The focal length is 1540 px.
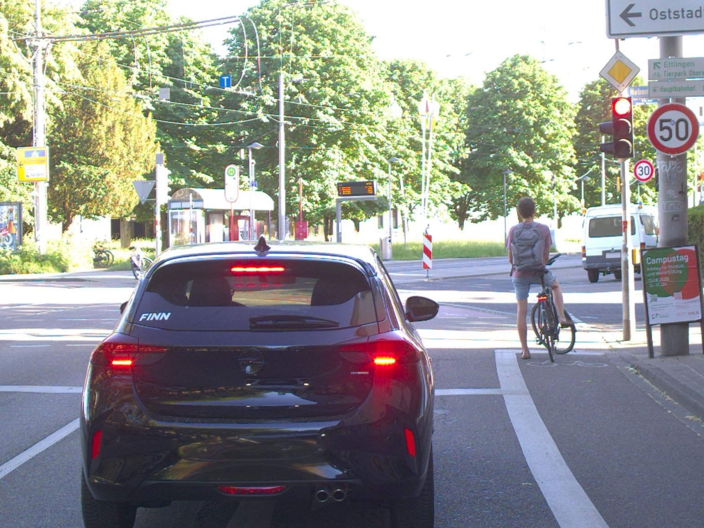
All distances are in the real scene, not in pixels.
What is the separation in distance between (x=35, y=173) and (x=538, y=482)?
48.7m

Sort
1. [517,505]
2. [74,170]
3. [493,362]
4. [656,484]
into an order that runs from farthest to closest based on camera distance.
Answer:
1. [74,170]
2. [493,362]
3. [656,484]
4. [517,505]

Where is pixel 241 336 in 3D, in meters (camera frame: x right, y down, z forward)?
(-0.50, 0.33, 7.01)

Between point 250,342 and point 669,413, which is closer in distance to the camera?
point 250,342

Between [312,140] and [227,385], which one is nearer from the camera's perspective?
[227,385]

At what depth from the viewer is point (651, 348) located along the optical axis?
19463 mm

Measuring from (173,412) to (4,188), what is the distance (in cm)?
5545

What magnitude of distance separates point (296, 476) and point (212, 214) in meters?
52.5

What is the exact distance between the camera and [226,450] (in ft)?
22.8

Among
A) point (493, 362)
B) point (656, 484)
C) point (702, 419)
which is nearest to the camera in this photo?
point (656, 484)

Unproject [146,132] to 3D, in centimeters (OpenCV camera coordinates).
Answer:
(-849, -538, 6351)

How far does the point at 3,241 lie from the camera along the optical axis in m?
56.4

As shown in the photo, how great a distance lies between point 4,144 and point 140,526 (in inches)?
2158

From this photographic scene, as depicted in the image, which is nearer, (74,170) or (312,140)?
(74,170)

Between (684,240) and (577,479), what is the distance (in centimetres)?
3006

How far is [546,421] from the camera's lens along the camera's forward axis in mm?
12218

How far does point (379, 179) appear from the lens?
77150 millimetres

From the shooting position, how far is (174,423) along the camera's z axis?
6969mm

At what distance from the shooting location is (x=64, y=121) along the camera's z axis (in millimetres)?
62517

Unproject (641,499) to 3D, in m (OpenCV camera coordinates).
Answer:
(1.65, 1.33, 8.79)

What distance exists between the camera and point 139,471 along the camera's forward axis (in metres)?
6.96

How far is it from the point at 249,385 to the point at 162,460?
0.51 metres

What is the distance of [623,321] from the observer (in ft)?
81.9
